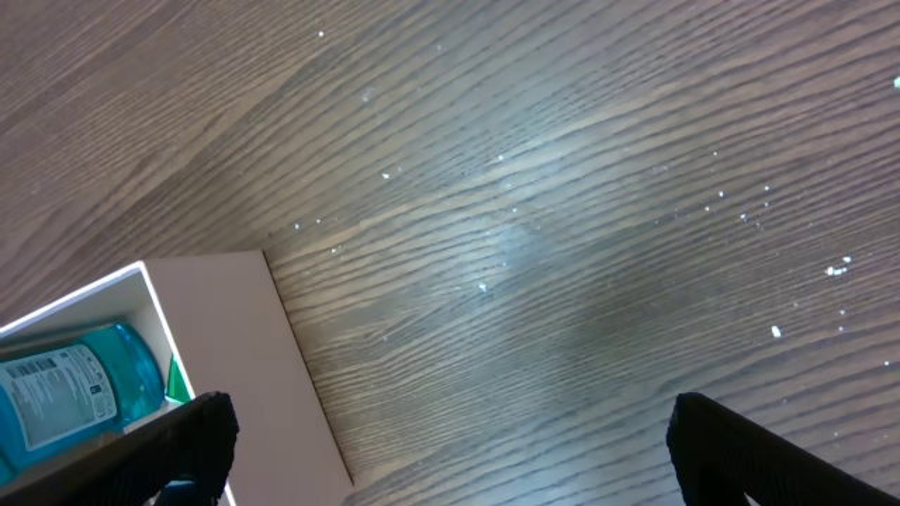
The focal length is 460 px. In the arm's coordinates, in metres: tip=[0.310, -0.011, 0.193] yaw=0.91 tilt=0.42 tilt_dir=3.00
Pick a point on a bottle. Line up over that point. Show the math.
Bottle: pixel (79, 388)
Going straight down, the gripper lands at: (516, 286)
Gap right in the image ~ -0.286 m
Gap up in the image ~ -0.073 m
Image right, in the arm's axes = (cos(yaw), sin(yaw)) = (cos(0.91), sin(0.91)) = (0.614, 0.790)
Image up, in the arm's axes = (-sin(yaw), cos(yaw)) = (-0.790, 0.614)
Move = gap right * image right + gap up * image up = -0.286 * (0.614, 0.790) + (-0.073) * (-0.790, 0.614) = (-0.118, -0.271) m
New position = tip + move = (0.310, -0.011) + (-0.118, -0.271) = (0.192, -0.282) m
Distance to move = sqrt((-0.118)**2 + (-0.271)**2) = 0.296 m
Lined up to begin with (within 0.02 m)? 0.296 >= 0.02, so no
